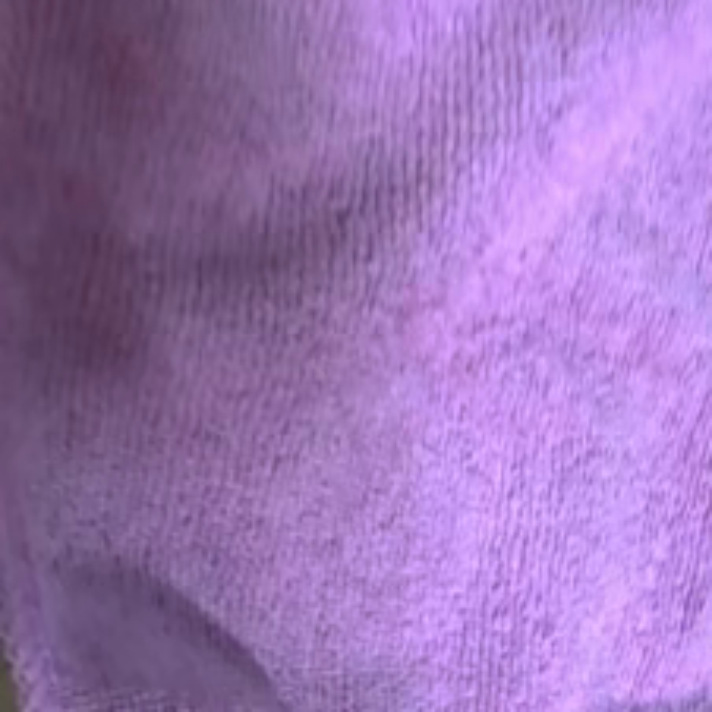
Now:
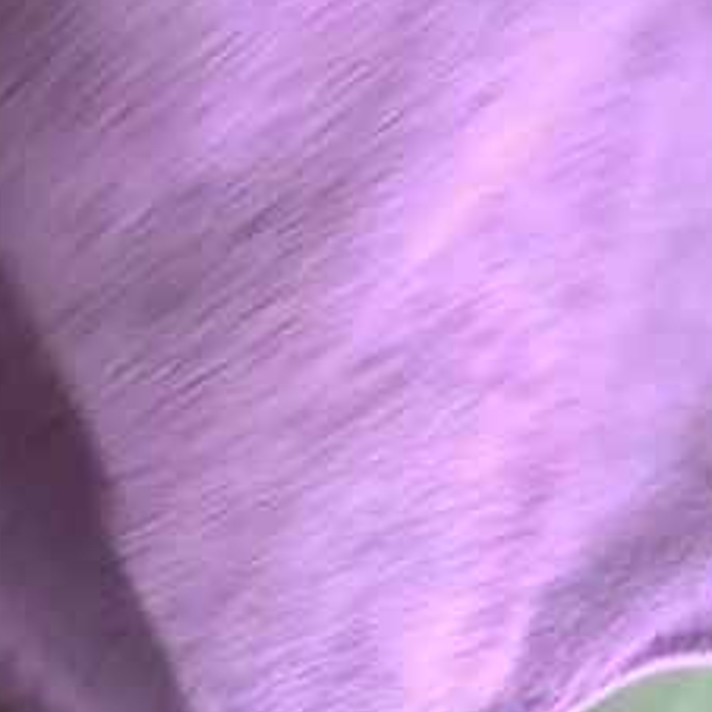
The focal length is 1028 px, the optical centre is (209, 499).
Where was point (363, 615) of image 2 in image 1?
[511, 569]
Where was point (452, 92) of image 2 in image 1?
[531, 127]
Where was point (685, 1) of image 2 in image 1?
out of view
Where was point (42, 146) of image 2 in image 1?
[171, 177]
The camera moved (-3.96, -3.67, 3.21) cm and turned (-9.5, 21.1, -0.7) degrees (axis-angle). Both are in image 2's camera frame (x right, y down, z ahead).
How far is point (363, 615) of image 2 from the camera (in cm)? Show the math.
In image 1: (511, 569)
Lens distortion: small
With the camera's turn undone = (511, 569) rotated by (9.5, -21.1, 0.7) degrees = (124, 398)
Shift in x = 124 − 363 = -239 px
Pixels from centre = 124 − 209 = -85 px
Depth = (focal length × move right − pixels from centre × move ahead) ÷ shift = (1028 × (-3.96) − (-85) × 3.21) ÷ (-239) = (-4070.88 − (-272.85)) ÷ (-239) = -3798.03 ÷ (-239) = 15.9 cm
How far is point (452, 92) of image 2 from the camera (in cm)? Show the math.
In image 1: (531, 127)
Lens distortion: small
With the camera's turn undone = (531, 127) rotated by (9.5, -21.1, 0.7) degrees = (156, -56)
Shift in x = 156 − 452 = -296 px
Pixels from centre = 156 − 209 = -53 px
Depth = (focal length × move right − pixels from centre × move ahead) ÷ shift = (1028 × (-3.96) − (-53) × 3.21) ÷ (-296) = (-4070.88 − (-170.13)) ÷ (-296) = -3900.75 ÷ (-296) = 13.2 cm
